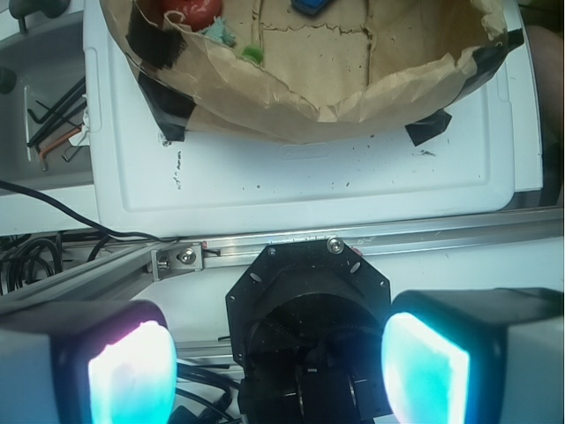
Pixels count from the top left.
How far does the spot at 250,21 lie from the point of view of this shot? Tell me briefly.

The spot at 250,21 sits 28.7 cm from the camera.

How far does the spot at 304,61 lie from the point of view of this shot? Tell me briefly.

The spot at 304,61 sits 28.9 cm from the camera.

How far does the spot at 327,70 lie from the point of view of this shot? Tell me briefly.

The spot at 327,70 sits 28.9 cm from the camera.

